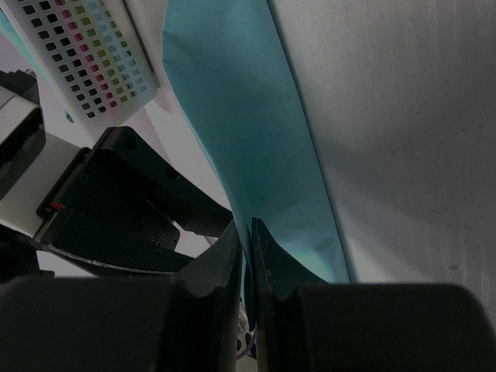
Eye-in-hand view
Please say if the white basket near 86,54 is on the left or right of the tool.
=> left
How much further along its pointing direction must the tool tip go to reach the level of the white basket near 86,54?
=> around 22 centimeters
